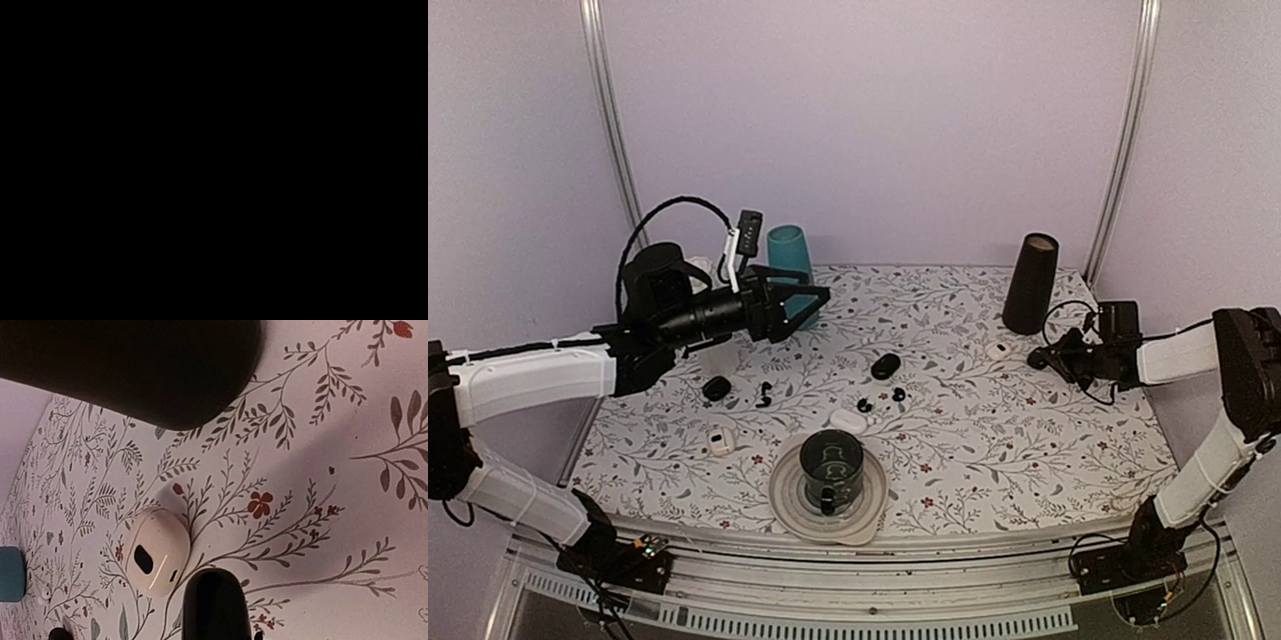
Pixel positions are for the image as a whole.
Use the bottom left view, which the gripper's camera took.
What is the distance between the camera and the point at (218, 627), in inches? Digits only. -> 3.4
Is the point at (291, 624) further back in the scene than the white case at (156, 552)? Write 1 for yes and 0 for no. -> 0
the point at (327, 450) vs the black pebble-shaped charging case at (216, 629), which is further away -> point at (327, 450)
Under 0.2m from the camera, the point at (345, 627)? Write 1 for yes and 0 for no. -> 1
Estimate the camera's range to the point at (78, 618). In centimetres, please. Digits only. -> 29.0
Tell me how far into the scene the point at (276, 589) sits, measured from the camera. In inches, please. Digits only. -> 5.6
